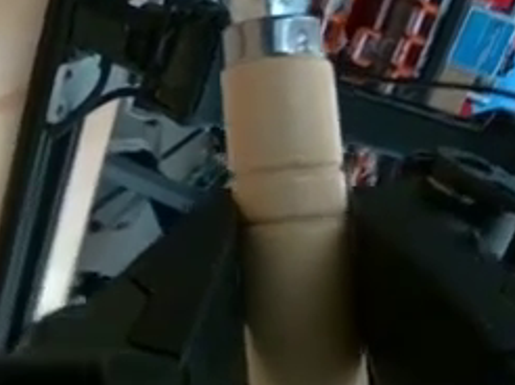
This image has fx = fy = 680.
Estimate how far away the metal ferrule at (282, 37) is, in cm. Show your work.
Real size ≈ 1.4 cm
Edges: (225, 43), (319, 34)
Size in pixels = sqrt((319 - 225)^2 + (43 - 34)^2) = 94 px
Depth = focal length * real size / size in pixels = 680 * 1.4 / 94 = 10.1 cm
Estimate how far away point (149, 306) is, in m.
0.066
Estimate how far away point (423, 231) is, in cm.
8.7
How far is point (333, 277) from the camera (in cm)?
9.4
